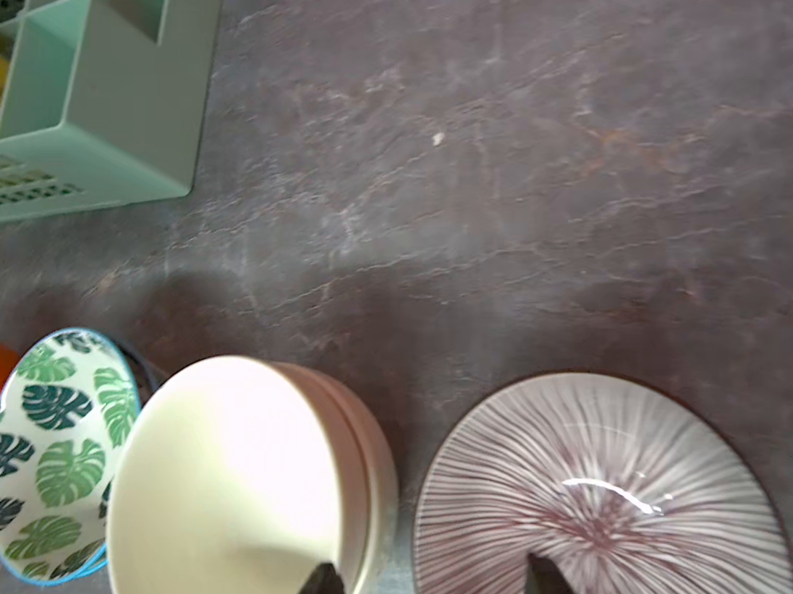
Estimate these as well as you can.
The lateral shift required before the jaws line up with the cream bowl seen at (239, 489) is 0.09 m left.
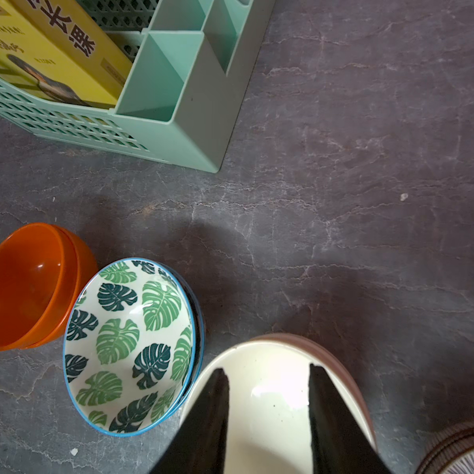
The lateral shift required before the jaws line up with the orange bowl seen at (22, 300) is 0.26 m left.
